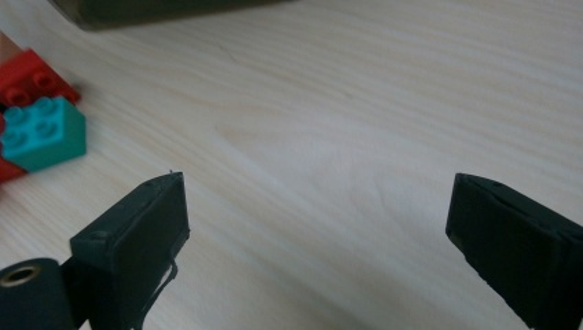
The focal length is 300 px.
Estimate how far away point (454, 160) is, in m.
0.15
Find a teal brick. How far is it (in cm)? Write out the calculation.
Location: (43, 136)
Endpoints: (34, 105), (52, 164)
Span in pixels = √((52 - 34)² + (164 - 105)²) = 62 px
Physical span ≈ 3.4 cm
Distance from the camera = focal length · physical span / span in pixels = 300 · 3.4 / 62 = 16.5 cm
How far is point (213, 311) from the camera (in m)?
0.12
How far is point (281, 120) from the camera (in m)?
0.17
